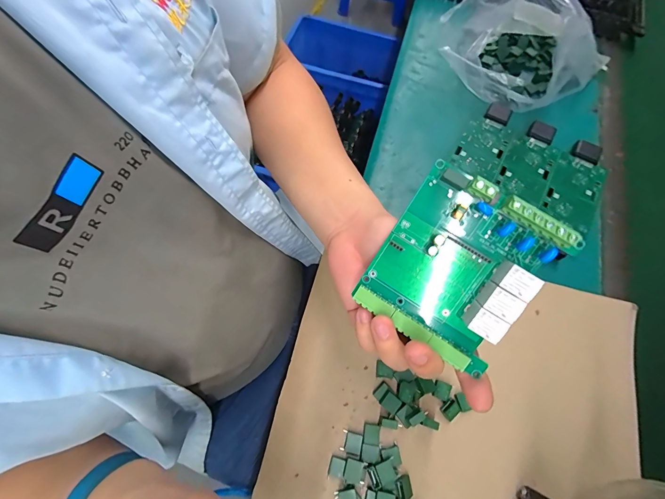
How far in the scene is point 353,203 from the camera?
10.97 inches

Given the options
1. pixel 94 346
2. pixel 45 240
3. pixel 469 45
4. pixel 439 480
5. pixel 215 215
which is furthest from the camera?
pixel 469 45

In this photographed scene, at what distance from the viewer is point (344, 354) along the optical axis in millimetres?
342

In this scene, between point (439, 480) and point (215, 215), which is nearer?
point (215, 215)

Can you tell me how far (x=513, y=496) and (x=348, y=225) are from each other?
0.296 m

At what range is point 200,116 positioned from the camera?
0.224 m

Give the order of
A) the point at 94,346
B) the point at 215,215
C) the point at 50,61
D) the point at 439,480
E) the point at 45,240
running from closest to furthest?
the point at 50,61, the point at 45,240, the point at 94,346, the point at 215,215, the point at 439,480

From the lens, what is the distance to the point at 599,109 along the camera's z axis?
0.473 m

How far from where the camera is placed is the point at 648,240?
15.51 inches

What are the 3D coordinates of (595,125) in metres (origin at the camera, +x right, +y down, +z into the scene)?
(0.366, -0.173, 0.448)

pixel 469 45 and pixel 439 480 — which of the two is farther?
pixel 469 45

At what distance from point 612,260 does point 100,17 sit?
20.77 inches

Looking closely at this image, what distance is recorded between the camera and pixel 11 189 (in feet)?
0.507

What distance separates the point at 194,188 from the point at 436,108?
1.216 ft

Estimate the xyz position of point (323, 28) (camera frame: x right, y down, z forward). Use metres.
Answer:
(-0.039, -0.930, 1.357)

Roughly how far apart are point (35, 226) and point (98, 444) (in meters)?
0.261

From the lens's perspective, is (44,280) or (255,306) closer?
(44,280)

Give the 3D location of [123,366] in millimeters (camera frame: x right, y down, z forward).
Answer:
(-149, 83, 228)

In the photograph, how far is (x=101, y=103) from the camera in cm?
17.5

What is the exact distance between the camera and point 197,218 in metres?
0.256

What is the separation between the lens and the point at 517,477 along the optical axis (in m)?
0.306

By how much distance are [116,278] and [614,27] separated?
29.65 inches

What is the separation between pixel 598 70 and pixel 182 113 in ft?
2.029
